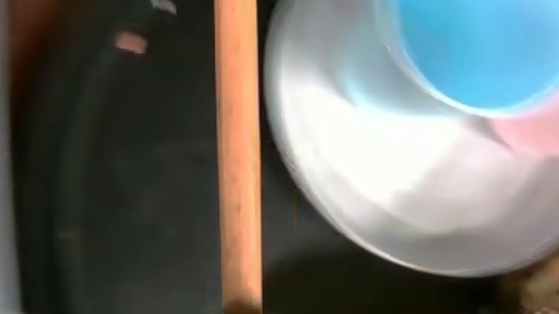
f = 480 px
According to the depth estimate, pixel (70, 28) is 22.8 centimetres from the camera.
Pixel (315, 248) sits 24.2 centimetres from the camera.
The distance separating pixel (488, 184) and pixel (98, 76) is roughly 20.8 centimetres.
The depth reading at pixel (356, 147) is 25.0 centimetres.
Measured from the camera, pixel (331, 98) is 24.9 centimetres away.
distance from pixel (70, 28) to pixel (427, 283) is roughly 22.0 centimetres
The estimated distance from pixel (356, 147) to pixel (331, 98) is 2.8 centimetres.
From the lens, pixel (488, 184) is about 26.4 centimetres away.
